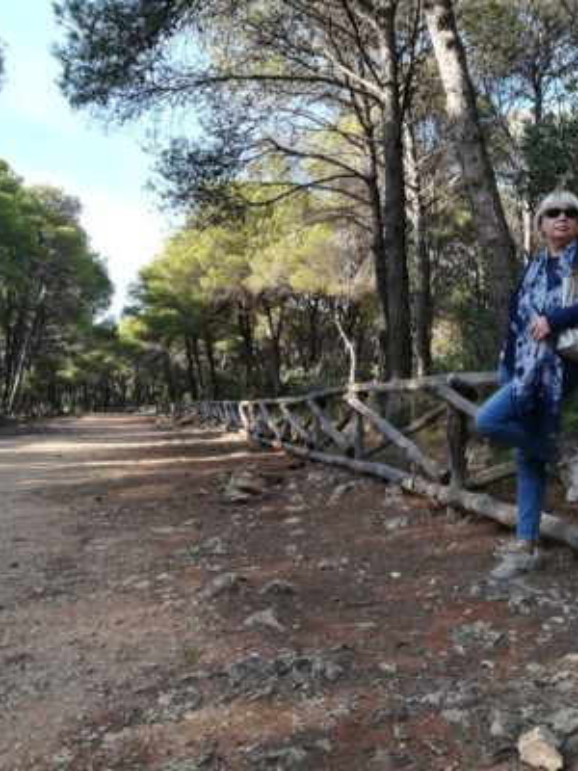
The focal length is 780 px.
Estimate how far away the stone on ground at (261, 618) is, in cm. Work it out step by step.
Opposite edges: (243, 622), (285, 627)
Real span ≈ 19.1 cm
Apparent span = √((285 − 243)² + (627 − 622)²) = 42 px
Distance = focal length × real span ÷ apparent span = 780 × 19.1 ÷ 42 = 354.7 cm
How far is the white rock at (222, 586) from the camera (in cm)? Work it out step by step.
Opposite edges: (198, 592), (246, 579)
Real span ≈ 26.4 cm
Apparent span = √((246 − 198)² + (592 − 579)²) = 50 px
Distance = focal length × real span ÷ apparent span = 780 × 26.4 ÷ 50 = 411.8 cm
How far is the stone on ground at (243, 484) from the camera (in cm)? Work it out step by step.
Opposite edges: (228, 480), (266, 485)
Real span ≈ 37.3 cm
Apparent span = √((266 − 228)² + (485 − 480)²) = 38 px
Distance = focal length × real span ÷ apparent span = 780 × 37.3 ÷ 38 = 765.6 cm
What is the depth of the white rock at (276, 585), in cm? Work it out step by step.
Opposite edges: (262, 587), (296, 588)
Real span ≈ 17.7 cm
Apparent span = √((296 − 262)² + (588 − 587)²) = 34 px
Distance = focal length × real span ÷ apparent span = 780 × 17.7 ÷ 34 = 406.1 cm
